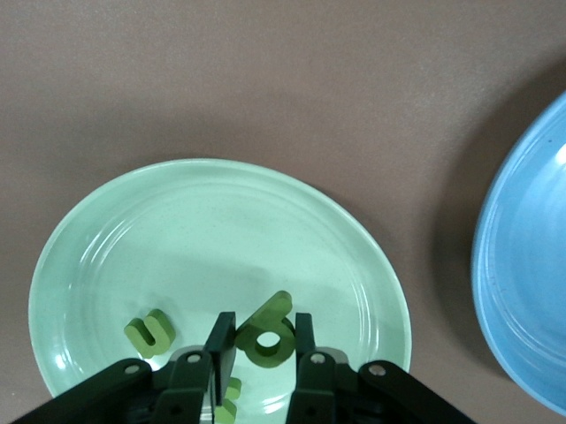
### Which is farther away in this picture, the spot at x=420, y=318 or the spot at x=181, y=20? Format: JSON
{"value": "spot at x=420, y=318"}

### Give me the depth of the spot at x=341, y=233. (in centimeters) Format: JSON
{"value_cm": 17.0}

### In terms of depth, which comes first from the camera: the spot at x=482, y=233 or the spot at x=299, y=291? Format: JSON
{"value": "spot at x=482, y=233"}

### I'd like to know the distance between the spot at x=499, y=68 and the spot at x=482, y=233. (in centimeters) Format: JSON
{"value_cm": 7.9}

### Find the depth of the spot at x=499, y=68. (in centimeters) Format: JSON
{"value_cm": 16.0}

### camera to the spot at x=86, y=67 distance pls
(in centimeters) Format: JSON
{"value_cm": 17.1}

